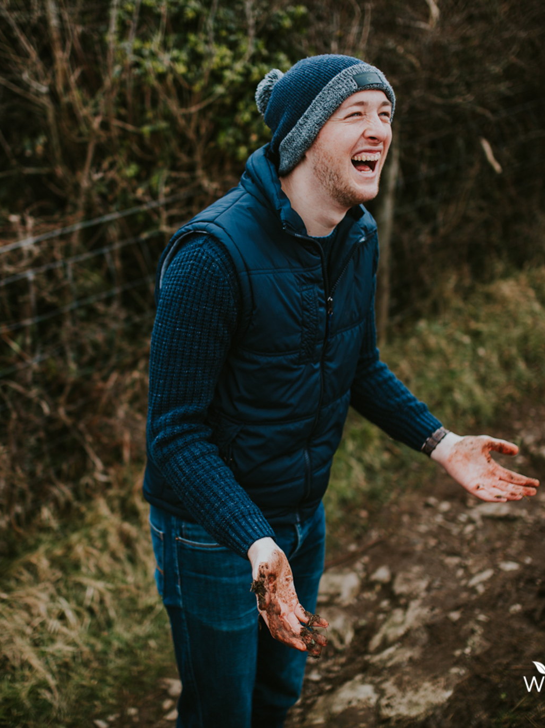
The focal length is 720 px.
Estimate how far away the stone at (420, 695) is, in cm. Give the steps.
Edge pixels: (380, 698), (450, 696)
Physical size ~ 25.7 cm
Size in pixels = sqrt((450 - 380)**2 + (698 - 696)**2) = 70 px
Distance = focal length * physical size / size in pixels = 720 * 25.7 / 70 = 264.3 cm
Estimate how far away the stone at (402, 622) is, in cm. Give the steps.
Edge pixels: (367, 648), (429, 607)
Physical size ~ 31.3 cm
Size in pixels = sqrt((429 - 367)**2 + (648 - 607)**2) = 74 px
Distance = focal length * physical size / size in pixels = 720 * 31.3 / 74 = 304.5 cm
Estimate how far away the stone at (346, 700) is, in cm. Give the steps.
Edge pixels: (306, 717), (373, 717)
Physical size ~ 25.6 cm
Size in pixels = 373 - 306 = 67 px
Distance = focal length * physical size / size in pixels = 720 * 25.6 / 67 = 275.1 cm
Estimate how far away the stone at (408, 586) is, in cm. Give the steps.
Edge pixels: (392, 584), (428, 584)
Physical size ~ 16.3 cm
Size in pixels = 428 - 392 = 36 px
Distance = focal length * physical size / size in pixels = 720 * 16.3 / 36 = 326.0 cm
